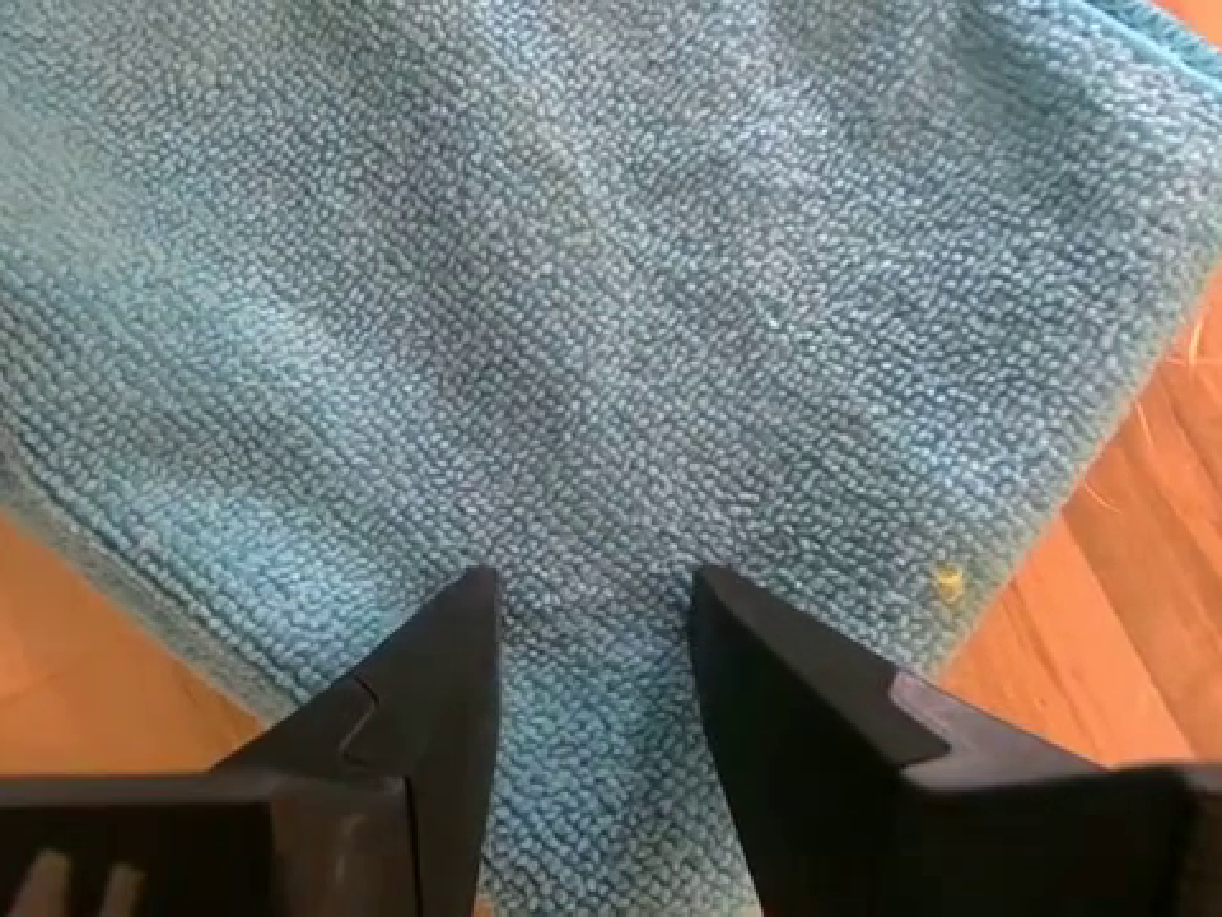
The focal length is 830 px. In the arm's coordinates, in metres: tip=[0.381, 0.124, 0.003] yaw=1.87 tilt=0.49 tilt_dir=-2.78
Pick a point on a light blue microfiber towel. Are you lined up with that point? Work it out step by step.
Light blue microfiber towel: at (375, 294)
Spot straight below the gripper: (599, 600)
Gap right in the picture ≈ -0.032 m
Gap up in the picture ≈ 0.043 m
Picture right, in the arm's axes = (cos(yaw), sin(yaw)) = (cos(1.87), sin(1.87)) = (-0.295, 0.956)
Picture up, in the arm's axes = (-sin(yaw), cos(yaw)) = (-0.956, -0.295)
Move = gap right × picture right + gap up × picture up = -0.032 × (-0.295, 0.956) + 0.043 × (-0.956, -0.295) = (-0.032, -0.043) m
Target = tip + move = (0.381, 0.124) + (-0.032, -0.043) = (0.349, 0.081) m
Length of the move = √((-0.032)² + (-0.043)²) = 0.054 m
Lined up (within 0.02 m)? 0.054 ≥ 0.02, so no
